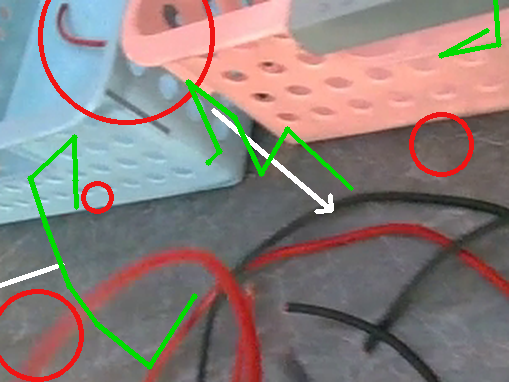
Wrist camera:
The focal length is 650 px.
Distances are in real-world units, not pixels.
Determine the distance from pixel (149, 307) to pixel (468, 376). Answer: 14.0 centimetres
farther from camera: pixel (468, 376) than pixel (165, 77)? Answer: No
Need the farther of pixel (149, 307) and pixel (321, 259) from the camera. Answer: Pixel (149, 307)
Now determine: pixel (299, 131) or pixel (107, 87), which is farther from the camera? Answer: Pixel (299, 131)
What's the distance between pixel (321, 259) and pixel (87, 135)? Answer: 9.3 centimetres
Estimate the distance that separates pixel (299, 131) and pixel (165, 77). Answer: 5.1 centimetres
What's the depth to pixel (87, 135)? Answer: 23.6 centimetres
